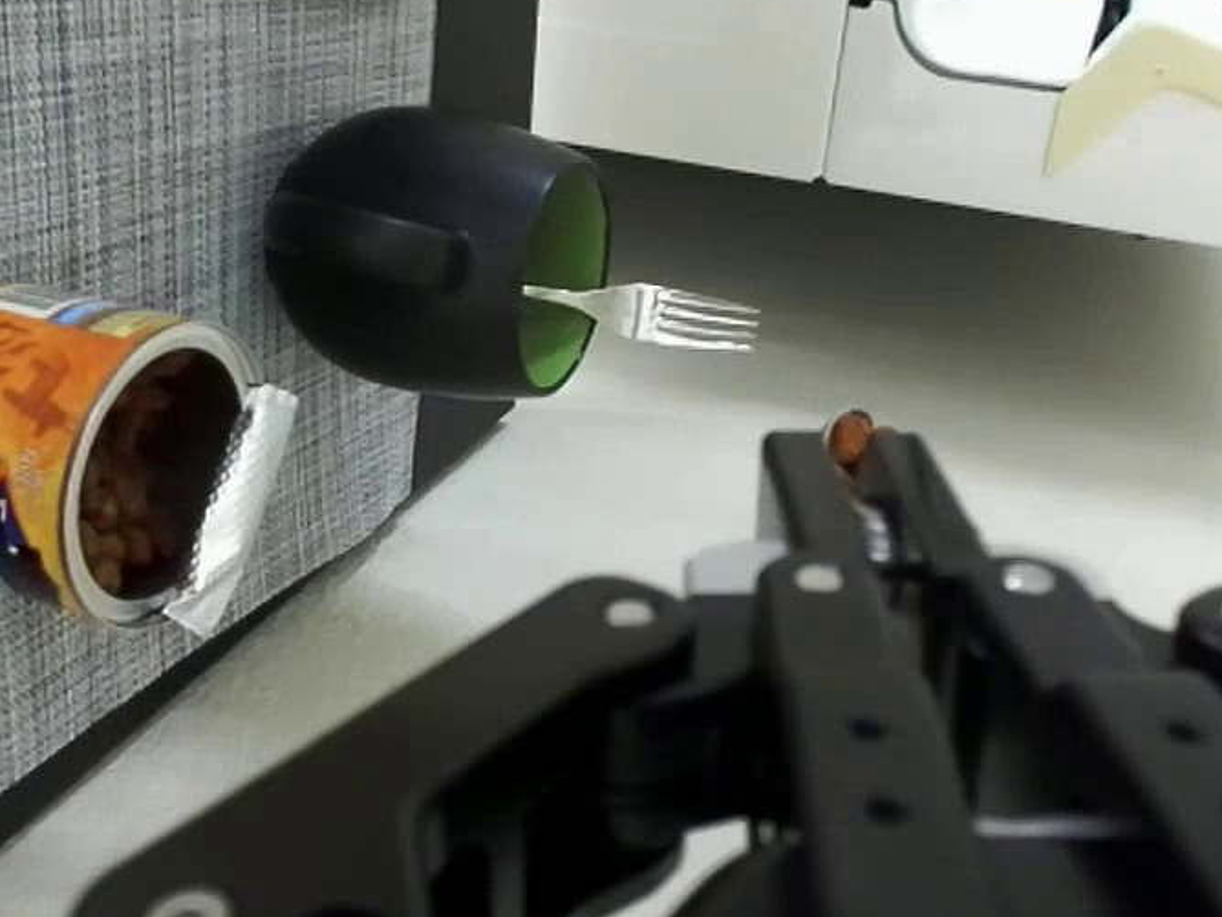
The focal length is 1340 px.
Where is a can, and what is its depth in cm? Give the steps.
Location: (68, 392)
Opposite edges: (2, 584), (101, 301)
Size in the image = √((101 − 2)² + (584 − 301)²) = 300 px
True size ≈ 7.7 cm
Depth = focal length × true size / size in the image = 1340 × 7.7 / 300 = 34.4 cm
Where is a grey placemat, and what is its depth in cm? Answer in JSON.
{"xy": [28, 99], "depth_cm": 36.8}
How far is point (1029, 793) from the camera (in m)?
0.110
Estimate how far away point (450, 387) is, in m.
0.474
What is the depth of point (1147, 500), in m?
0.744
